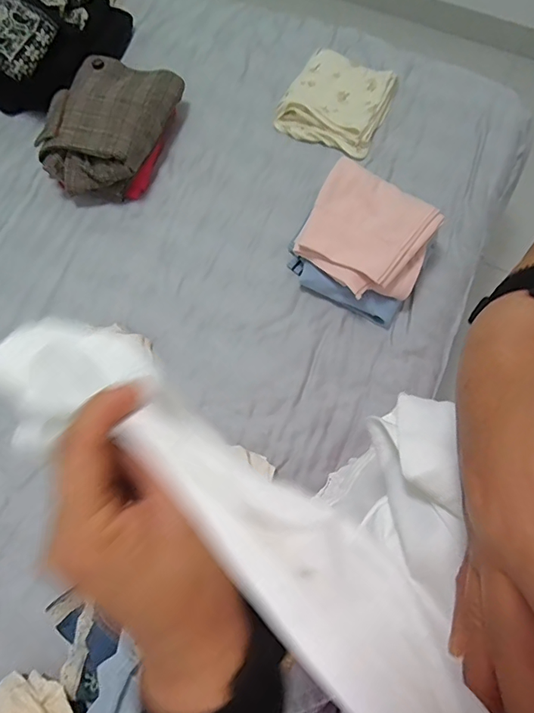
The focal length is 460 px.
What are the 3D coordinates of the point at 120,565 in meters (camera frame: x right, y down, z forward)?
(-0.057, 0.081, 0.178)

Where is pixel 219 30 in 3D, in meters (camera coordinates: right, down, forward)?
(-0.110, -0.758, 1.073)

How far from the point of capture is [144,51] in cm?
100.9

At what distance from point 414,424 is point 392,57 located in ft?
3.189

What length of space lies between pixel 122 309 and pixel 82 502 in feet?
2.245

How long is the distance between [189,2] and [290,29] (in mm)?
253

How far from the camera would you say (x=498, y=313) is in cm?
22.0

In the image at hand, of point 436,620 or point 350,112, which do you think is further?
point 350,112

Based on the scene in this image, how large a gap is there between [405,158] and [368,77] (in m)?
0.200

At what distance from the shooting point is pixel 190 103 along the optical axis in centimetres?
97.6

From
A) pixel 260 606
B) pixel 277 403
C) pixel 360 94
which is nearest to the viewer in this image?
pixel 260 606

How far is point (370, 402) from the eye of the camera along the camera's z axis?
30.47 inches

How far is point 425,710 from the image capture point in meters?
0.155

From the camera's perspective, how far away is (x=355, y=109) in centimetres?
93.6

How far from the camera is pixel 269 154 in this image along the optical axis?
0.948m

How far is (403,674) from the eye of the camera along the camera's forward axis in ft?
0.531

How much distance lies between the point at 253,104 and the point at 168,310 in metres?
0.503

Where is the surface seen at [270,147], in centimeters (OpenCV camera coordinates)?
(0.7, -43.1, 95.4)

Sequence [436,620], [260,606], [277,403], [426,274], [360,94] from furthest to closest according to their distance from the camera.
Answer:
[360,94] → [426,274] → [277,403] → [436,620] → [260,606]

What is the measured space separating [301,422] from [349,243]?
1.011ft

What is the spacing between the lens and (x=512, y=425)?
18.2cm

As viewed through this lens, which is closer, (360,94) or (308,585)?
(308,585)

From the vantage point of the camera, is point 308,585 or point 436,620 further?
point 436,620
